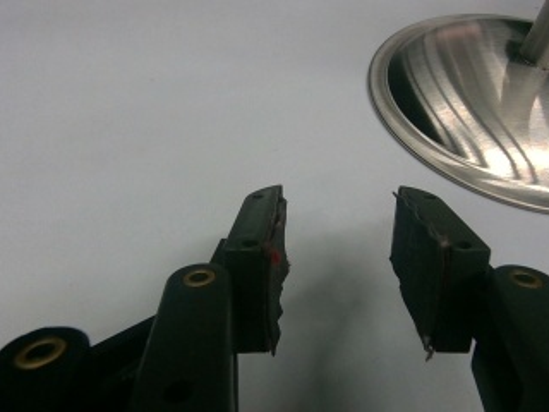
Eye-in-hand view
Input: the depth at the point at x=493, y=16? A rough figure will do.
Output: Around 8 in
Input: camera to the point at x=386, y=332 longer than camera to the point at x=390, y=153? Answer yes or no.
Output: No
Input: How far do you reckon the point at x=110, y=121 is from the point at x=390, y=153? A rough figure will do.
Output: Around 5 in
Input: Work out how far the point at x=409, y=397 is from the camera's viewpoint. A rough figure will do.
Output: Around 4 in
